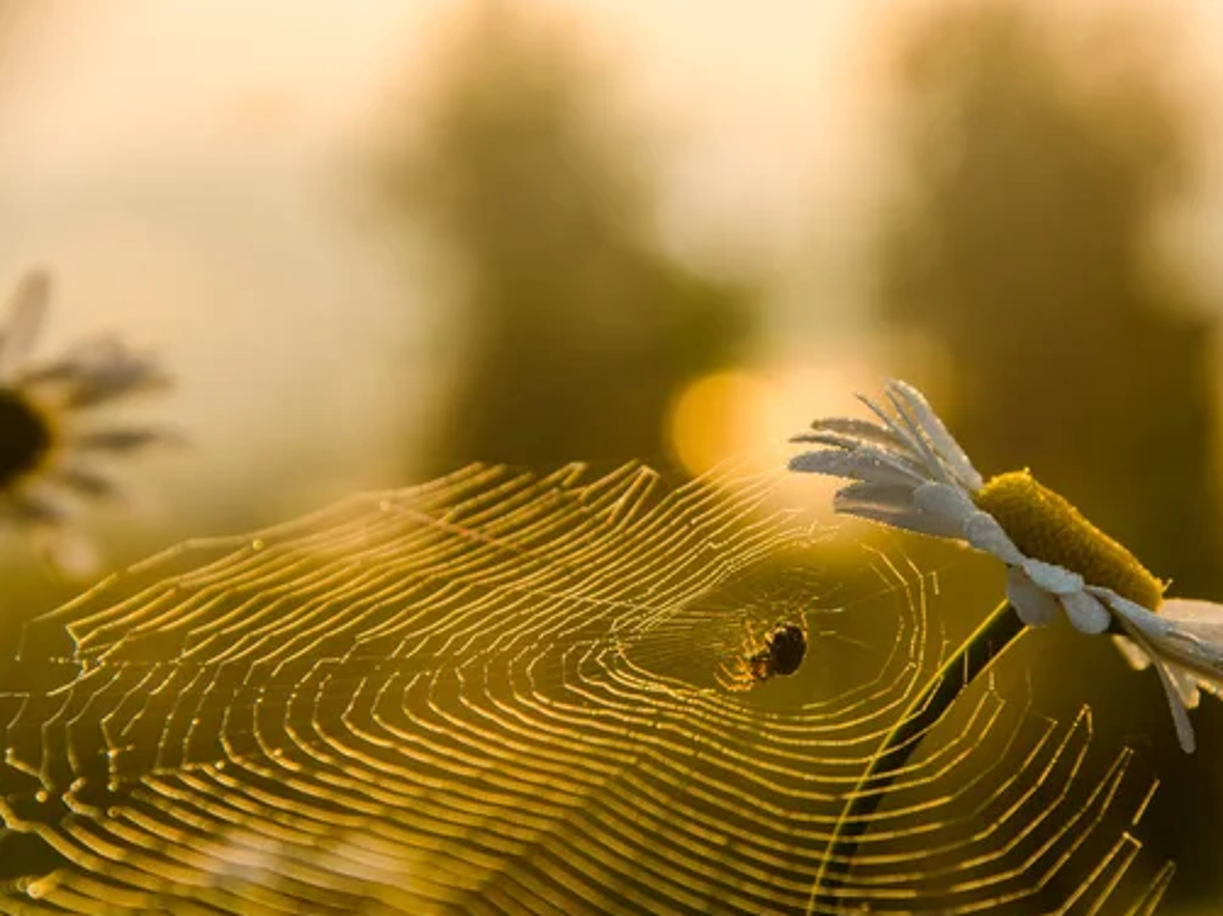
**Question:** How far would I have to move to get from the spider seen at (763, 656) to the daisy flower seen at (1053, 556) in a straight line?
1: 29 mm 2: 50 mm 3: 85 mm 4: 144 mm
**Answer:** 1

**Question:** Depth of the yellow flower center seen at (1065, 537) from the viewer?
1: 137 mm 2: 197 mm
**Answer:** 2

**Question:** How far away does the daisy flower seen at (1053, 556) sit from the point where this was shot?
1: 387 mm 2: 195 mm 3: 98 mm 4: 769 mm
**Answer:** 2

